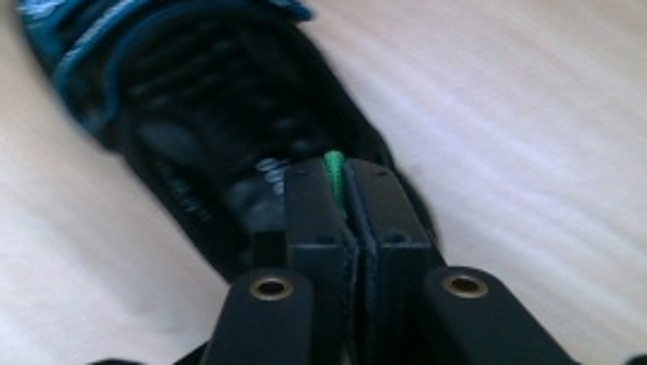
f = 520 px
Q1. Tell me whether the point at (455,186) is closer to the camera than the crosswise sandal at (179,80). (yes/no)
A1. No

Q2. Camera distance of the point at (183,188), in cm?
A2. 14.5 cm

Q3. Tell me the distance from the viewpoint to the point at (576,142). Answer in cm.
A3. 22.0 cm

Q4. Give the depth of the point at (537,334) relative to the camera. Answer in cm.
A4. 6.3 cm

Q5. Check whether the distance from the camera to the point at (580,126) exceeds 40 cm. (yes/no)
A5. No

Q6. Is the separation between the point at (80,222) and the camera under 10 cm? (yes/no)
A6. No

